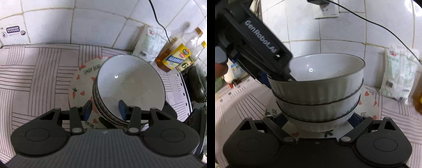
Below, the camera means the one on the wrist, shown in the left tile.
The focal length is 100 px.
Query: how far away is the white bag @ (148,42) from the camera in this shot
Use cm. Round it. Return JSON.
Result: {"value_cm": 27}
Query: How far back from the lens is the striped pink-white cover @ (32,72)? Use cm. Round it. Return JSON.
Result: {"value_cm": 20}
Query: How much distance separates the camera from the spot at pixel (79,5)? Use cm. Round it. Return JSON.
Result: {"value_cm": 18}
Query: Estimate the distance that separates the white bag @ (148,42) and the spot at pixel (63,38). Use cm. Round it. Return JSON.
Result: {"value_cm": 27}
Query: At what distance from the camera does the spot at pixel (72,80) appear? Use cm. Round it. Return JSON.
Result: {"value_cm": 19}
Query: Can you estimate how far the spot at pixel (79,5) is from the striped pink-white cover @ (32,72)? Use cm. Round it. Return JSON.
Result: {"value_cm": 21}
